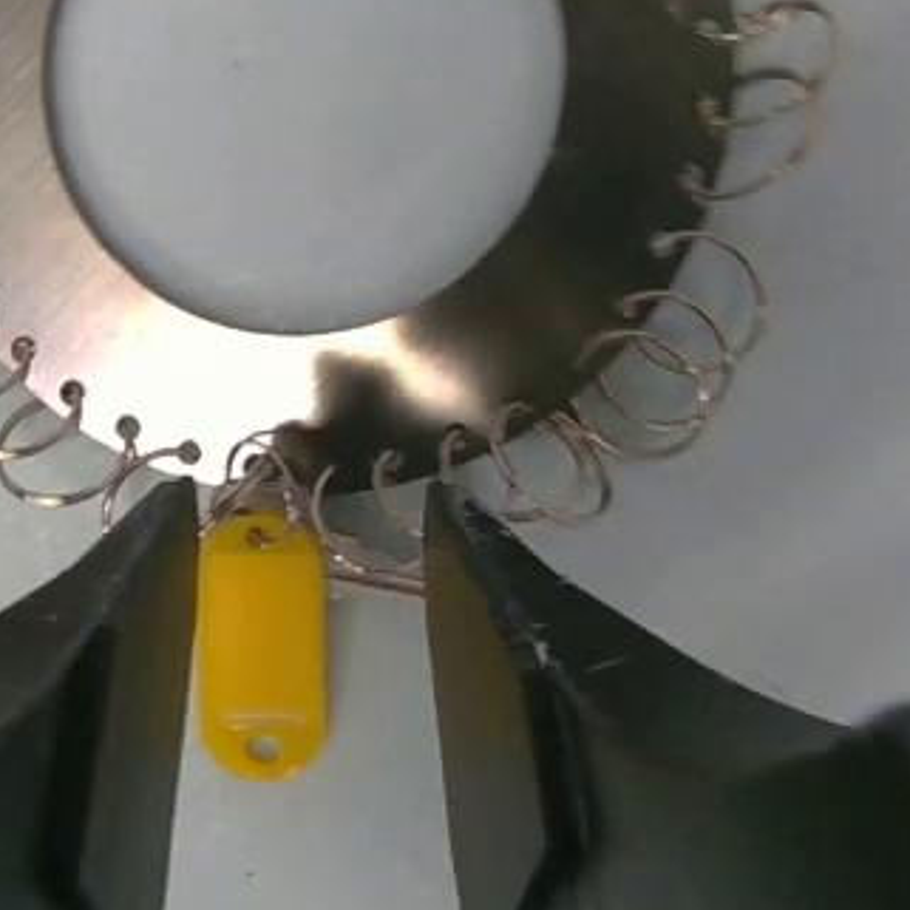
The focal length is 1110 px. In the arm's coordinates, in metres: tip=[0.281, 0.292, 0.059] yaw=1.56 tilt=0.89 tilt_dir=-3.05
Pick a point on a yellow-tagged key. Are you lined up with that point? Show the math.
Yellow-tagged key: pixel (259, 565)
Where the gripper would land if lowered straight down: (342, 479)
Error right in the image ≈ -0.014 m
Error up in the image ≈ -0.014 m
Image right, in the arm's axes = (cos(yaw), sin(yaw)) = (cos(1.56), sin(1.56)) = (0.011, 1.000)
Image up, in the arm's axes = (-sin(yaw), cos(yaw)) = (-1.000, 0.011)
Move = error right · image right + error up · image up = -0.014 · (0.011, 1.000) + (-0.014) · (-1.000, 0.011) = (0.014, -0.014) m
Target = tip + move = (0.281, 0.292) + (0.014, -0.014) = (0.295, 0.278) m
Distance to move = √(0.014² + (-0.014)²) = 0.01980 m
Lined up (within 0.02 m)? 0.01980 < 0.02, so yes
